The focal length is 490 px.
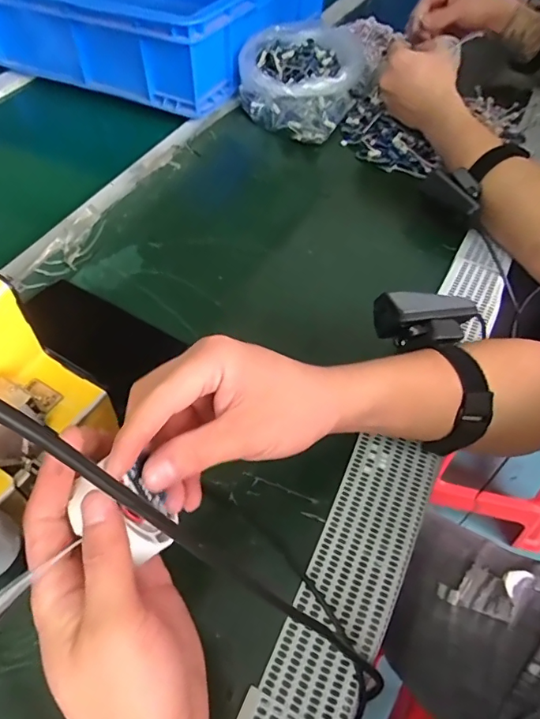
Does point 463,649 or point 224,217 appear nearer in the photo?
point 463,649

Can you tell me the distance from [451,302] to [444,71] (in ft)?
1.147

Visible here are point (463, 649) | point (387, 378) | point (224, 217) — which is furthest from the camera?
point (224, 217)

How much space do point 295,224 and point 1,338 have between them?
0.344 meters

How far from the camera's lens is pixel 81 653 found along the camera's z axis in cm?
18.4

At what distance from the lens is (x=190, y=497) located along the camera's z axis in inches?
10.26

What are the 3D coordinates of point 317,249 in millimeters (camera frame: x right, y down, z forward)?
(50, -119, 534)

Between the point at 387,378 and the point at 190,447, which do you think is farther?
the point at 387,378

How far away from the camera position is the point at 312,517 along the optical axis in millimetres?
340

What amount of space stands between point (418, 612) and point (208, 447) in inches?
14.80

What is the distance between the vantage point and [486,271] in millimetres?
509

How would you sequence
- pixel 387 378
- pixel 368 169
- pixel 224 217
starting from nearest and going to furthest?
pixel 387 378 → pixel 224 217 → pixel 368 169

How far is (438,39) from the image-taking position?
2.264ft

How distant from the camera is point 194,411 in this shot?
0.280m

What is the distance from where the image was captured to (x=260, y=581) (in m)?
0.310

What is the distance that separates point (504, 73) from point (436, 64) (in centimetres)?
31.9

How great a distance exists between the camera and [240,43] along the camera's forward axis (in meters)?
0.686

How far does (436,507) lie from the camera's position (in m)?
0.994

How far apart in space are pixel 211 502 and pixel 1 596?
0.166 m

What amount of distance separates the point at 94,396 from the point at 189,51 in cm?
49.6

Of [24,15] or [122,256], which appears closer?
[122,256]

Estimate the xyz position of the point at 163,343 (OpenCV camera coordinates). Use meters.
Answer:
(-0.096, -0.014, 0.436)

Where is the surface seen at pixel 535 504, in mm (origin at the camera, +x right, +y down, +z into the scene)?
(503, 278, 957)
